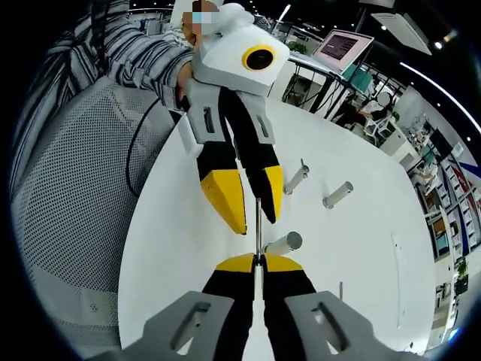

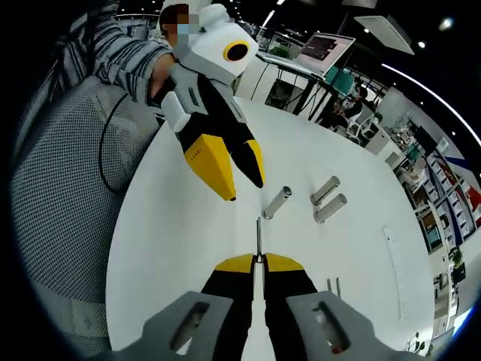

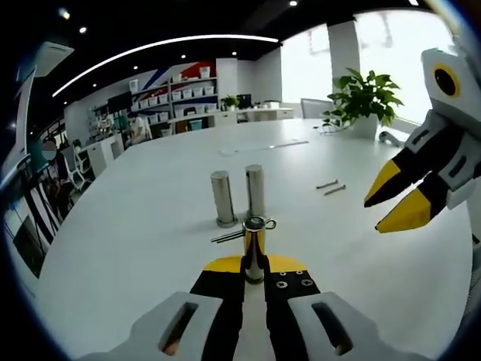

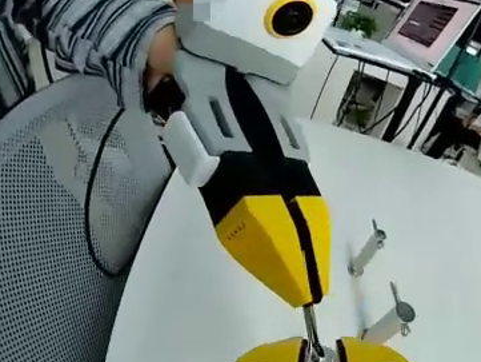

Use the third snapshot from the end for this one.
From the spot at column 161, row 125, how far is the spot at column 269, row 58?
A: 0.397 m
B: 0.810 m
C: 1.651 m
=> A
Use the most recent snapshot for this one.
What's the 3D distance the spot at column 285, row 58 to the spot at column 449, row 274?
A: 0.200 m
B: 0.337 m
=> B
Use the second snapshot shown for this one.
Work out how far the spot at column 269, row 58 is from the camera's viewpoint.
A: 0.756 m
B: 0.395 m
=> B
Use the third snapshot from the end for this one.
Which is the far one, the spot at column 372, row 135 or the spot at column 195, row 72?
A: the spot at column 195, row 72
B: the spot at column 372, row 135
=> B
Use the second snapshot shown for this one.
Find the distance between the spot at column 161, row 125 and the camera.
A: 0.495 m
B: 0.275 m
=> B
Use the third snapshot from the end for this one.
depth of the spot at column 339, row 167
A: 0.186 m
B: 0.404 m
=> B
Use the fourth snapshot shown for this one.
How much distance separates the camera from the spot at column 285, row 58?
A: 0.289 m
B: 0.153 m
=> B
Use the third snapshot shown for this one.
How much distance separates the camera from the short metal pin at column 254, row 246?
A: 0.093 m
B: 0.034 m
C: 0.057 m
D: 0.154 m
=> A
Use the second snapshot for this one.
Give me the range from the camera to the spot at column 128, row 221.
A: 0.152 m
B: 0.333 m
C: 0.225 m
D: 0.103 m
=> A
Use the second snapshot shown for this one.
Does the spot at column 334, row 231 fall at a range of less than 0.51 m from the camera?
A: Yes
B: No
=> A
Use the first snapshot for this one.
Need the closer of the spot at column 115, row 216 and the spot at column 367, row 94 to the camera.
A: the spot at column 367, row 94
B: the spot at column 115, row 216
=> B
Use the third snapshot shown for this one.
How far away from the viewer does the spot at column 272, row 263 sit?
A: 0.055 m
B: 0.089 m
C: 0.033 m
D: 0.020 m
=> B
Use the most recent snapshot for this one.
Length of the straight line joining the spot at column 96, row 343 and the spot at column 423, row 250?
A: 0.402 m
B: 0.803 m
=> A
